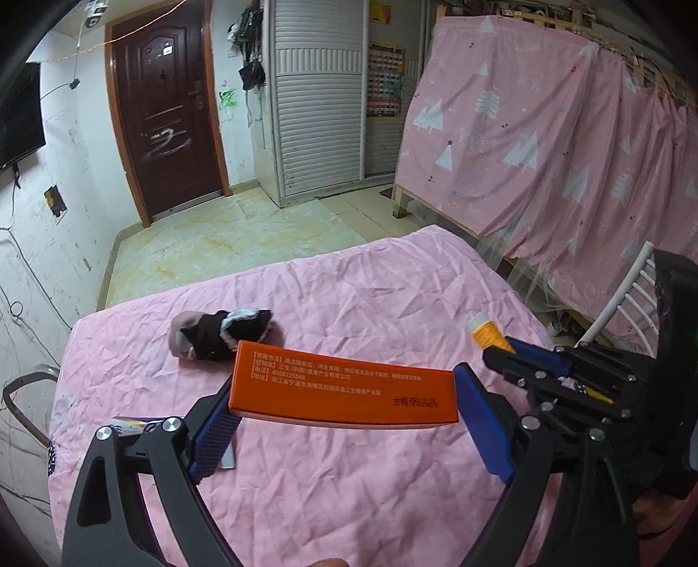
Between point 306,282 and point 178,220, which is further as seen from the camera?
point 178,220

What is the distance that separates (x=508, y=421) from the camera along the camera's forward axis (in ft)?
0.230

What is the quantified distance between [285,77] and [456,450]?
1.964 m

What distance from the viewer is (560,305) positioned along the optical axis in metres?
1.000

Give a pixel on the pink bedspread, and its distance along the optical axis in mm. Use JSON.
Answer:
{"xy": [371, 305], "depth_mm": 268}

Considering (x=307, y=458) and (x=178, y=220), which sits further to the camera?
(x=178, y=220)

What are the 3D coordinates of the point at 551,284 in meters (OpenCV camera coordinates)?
(0.941, -0.062, 1.000)

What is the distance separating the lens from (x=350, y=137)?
1.839 meters

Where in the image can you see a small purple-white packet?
(131, 425)

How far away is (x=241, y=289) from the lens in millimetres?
279

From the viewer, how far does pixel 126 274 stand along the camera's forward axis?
1422mm

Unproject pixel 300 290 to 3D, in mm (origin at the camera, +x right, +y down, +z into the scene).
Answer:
(-53, -8, 281)

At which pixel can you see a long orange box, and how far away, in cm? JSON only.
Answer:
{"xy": [345, 393], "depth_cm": 8.8}

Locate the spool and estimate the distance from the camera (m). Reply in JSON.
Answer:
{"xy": [487, 332], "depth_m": 0.173}

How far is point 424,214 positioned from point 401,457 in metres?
1.674

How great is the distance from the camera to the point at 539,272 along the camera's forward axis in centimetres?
104.3

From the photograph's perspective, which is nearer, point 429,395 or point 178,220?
point 429,395

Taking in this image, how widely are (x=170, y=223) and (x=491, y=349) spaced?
2464 millimetres

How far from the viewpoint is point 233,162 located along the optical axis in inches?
79.83

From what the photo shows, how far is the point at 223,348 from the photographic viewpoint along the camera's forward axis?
0.667 ft

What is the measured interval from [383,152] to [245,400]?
8.103 feet
